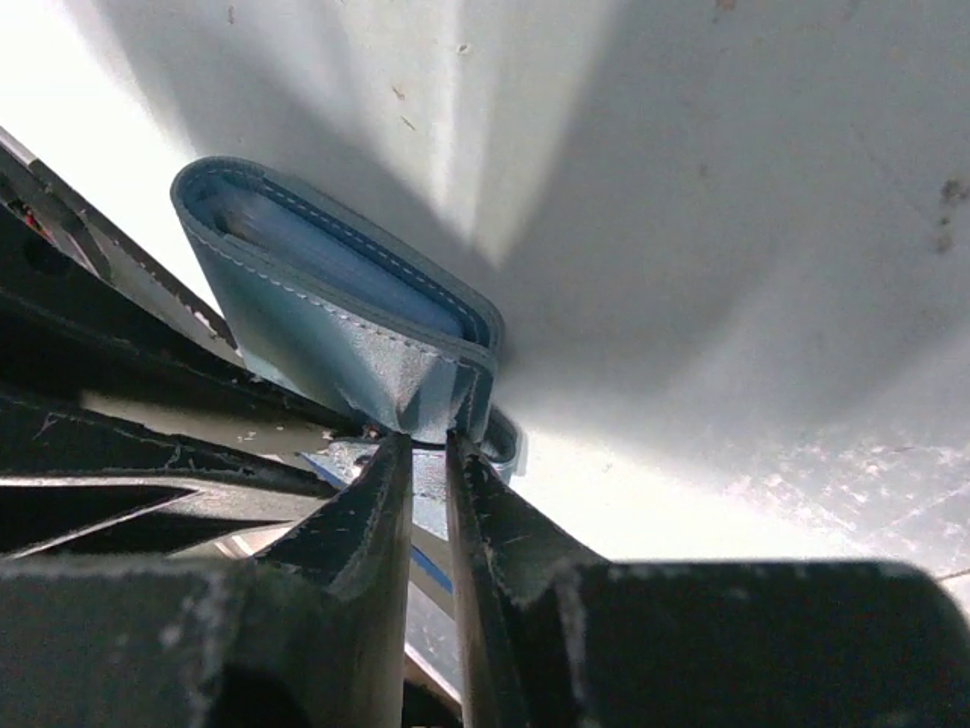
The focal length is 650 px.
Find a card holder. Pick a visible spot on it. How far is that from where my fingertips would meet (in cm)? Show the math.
Where the fingertips would meet: pixel (428, 442), depth ≈ 14.9 cm
Card holder: pixel (361, 326), depth ≈ 12.3 cm
Forward = object depth - fingertip depth = 12.3 - 14.9 = -2.6 cm
Right of the fingertips ≈ -1.3 cm
Down from the fingertips ≈ -2.5 cm
Distance = √(forward² + right² + down²) = √((-2.6)² + (-1.3)² + (-2.5)²) = 3.8 cm
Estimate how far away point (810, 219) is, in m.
0.064
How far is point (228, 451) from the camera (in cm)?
13.8
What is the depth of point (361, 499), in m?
0.100
